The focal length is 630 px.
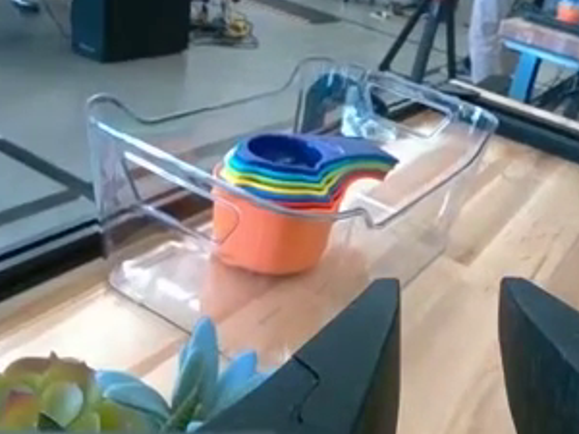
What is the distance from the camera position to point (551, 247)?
1.654ft

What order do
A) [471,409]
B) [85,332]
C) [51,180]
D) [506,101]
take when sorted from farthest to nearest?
[51,180]
[506,101]
[85,332]
[471,409]

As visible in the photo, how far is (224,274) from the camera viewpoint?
41.5 cm

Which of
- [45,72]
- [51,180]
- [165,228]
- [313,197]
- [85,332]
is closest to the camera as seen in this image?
[85,332]

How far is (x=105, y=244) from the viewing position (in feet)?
1.35

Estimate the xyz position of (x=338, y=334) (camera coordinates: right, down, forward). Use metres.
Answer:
(0.007, 0.015, 0.082)

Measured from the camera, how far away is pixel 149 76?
3402 mm

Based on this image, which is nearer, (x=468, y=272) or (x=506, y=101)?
(x=468, y=272)

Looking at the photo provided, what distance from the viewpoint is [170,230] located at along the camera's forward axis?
17.76 inches

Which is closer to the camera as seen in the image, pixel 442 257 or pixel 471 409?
pixel 471 409

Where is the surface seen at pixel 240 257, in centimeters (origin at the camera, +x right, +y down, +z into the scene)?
(-3.0, 2.6, 41.2)

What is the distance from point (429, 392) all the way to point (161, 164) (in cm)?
18.6

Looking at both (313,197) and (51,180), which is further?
(51,180)

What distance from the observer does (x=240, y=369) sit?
0.21 metres

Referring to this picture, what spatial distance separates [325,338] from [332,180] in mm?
323

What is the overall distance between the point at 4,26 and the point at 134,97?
117.1cm

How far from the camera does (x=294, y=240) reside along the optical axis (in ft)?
1.31

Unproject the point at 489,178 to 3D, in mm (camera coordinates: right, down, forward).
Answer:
(205, -39, 619)

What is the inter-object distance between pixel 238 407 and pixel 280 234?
1.075 ft

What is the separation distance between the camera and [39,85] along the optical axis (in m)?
3.08

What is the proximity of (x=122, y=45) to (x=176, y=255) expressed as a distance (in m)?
3.33

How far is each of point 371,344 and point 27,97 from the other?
10.249 feet

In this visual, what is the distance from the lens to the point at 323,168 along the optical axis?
1.311ft
